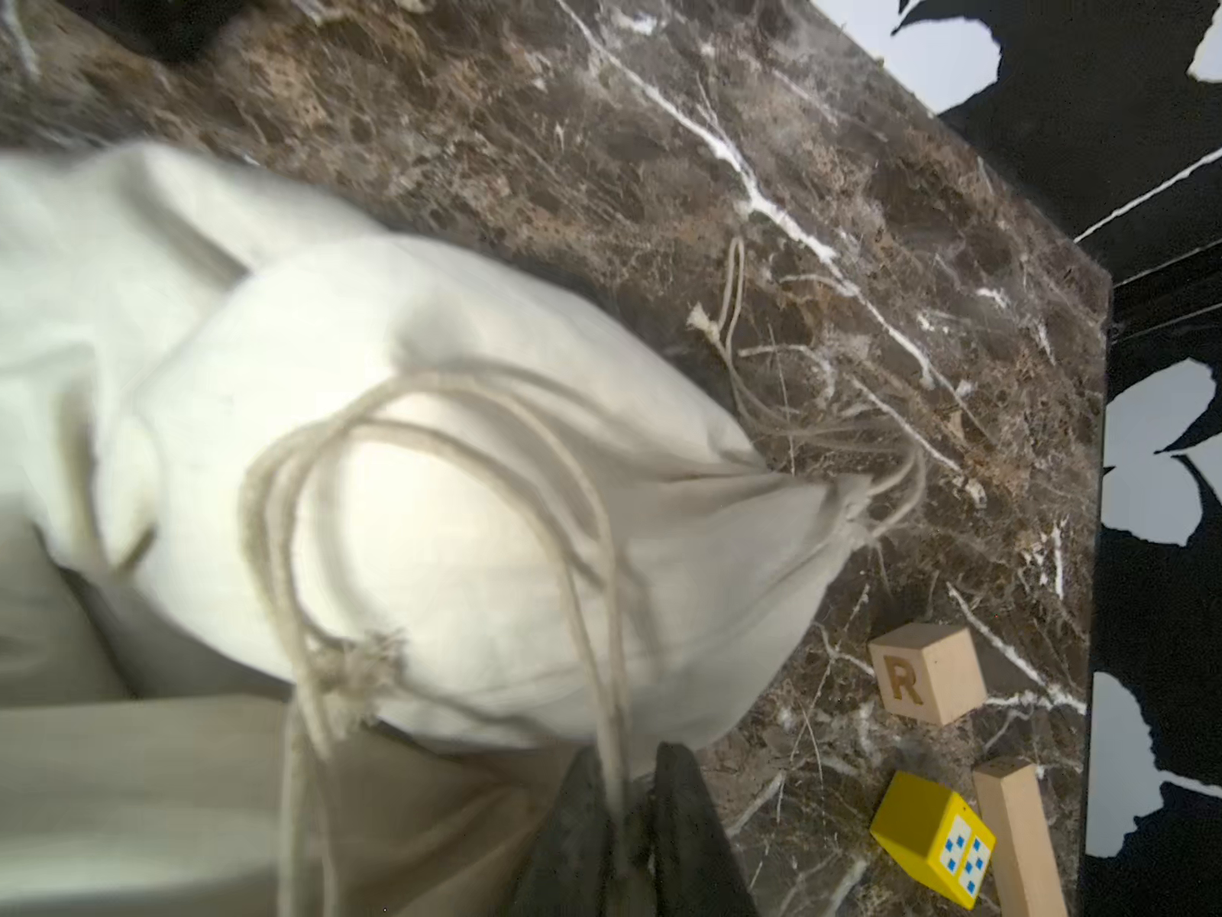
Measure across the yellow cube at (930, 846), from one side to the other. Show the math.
Actual size: about 3.5 cm
Opposite edges: (914, 877), (958, 796)
Size in pixels = sqrt((958 - 914)^2 + (877 - 796)^2) = 92 px
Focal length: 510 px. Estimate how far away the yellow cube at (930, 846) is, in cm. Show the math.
Distance from the camera = focal length * actual size / size in pixels = 510 * 3.5 / 92 = 19.4 cm
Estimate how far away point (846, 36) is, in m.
0.316
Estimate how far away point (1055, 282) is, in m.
0.356
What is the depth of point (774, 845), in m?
0.203
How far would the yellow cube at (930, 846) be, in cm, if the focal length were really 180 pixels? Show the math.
Distance from the camera = focal length * actual size / size in pixels = 180 * 3.5 / 92 = 6.8 cm
